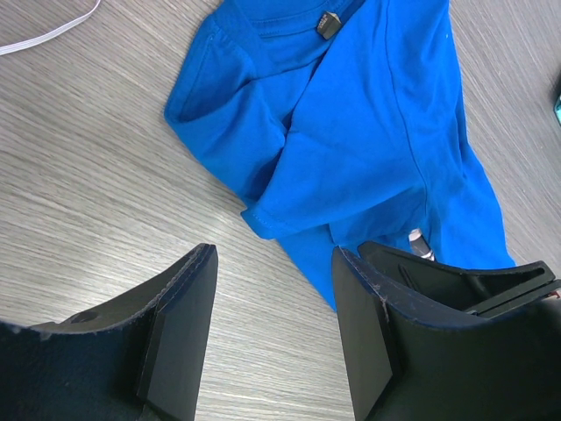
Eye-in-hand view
Q1. Give me the depth of the spot at pixel (437, 39). Measure in centimetres. Number only.
A1. 27.7

Q2. The spot at pixel (298, 306) and the spot at pixel (85, 322): which one is nearer to the camera?
A2. spot at pixel (85, 322)

Q3. What's the as-the-crow-flies distance from the spot at pixel (514, 139) to the spot at pixel (173, 124)? Measure in centimetres. Number only.
A3. 41.8

Q4. Ranking the spot at pixel (173, 124) and the spot at pixel (514, 139) by distance from the camera, which comes out farther?
A4. spot at pixel (514, 139)

Q5. distance camera the spot at pixel (273, 401)
Measure in centimetres. Number only.
A5. 30.3

Q6. Quick one: depth of the spot at pixel (447, 234)? Measure in centimetres. Number only.
A6. 36.4

Q7. Can you measure the spot at pixel (447, 234) to the spot at pixel (437, 39)? Measure in centimetres. Number only.
A7. 19.2

